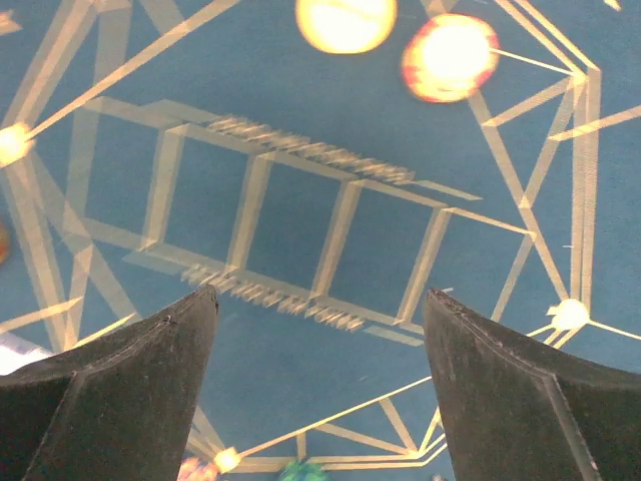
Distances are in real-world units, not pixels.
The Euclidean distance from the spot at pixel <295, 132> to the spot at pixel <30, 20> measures 19.3 cm.
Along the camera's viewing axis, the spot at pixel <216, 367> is 30.8 cm out.
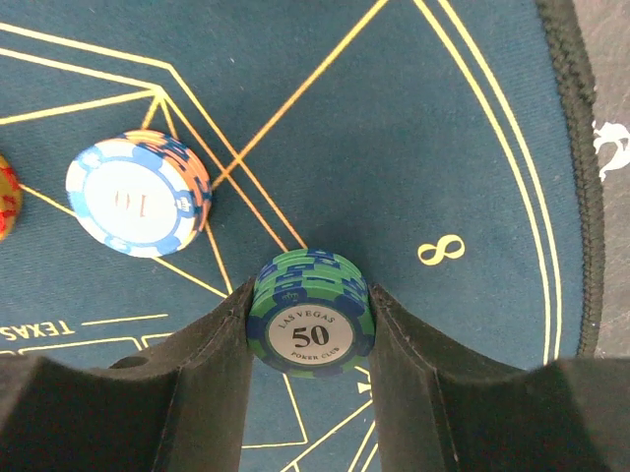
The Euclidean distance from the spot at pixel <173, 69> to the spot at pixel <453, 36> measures 8.2 cm.
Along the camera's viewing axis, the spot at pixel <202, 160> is 12.9 cm out.
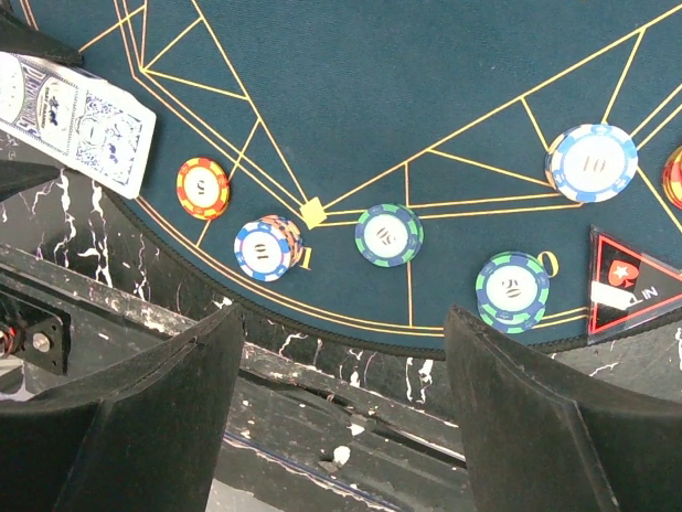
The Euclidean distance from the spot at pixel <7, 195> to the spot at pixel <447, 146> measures 30.1 cm.
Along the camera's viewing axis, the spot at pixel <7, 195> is 30.3 cm out.
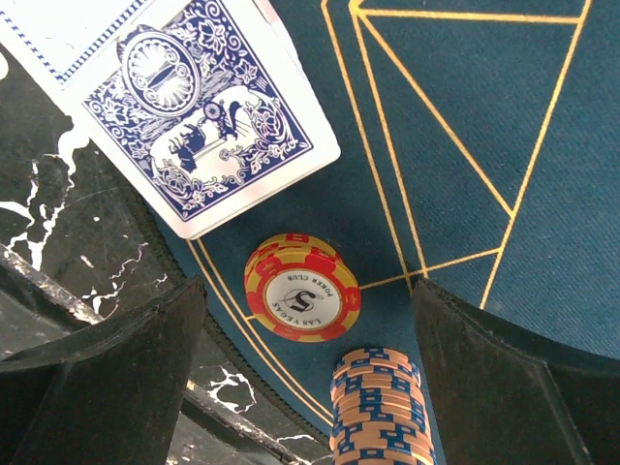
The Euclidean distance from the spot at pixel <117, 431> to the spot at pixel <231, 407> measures 14.6 cm.
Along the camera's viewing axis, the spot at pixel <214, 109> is 10.7 cm out.
